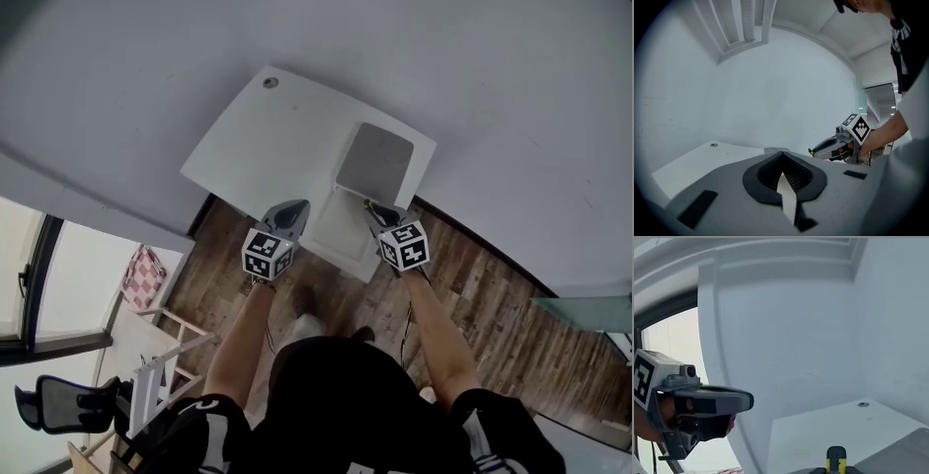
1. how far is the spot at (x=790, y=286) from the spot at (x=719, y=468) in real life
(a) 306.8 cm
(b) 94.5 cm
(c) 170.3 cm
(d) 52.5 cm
(c)
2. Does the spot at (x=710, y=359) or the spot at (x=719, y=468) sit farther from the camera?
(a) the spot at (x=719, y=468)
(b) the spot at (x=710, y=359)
(a)
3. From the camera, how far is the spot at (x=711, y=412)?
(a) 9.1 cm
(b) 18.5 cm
(b)
